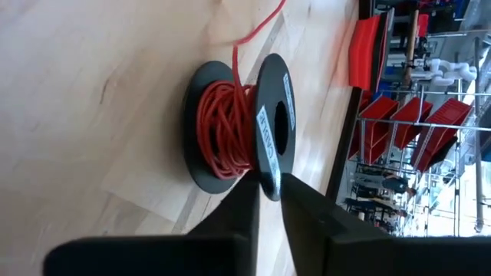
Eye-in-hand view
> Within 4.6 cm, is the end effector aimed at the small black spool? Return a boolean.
true
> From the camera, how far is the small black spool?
Depth: 10.3 cm.
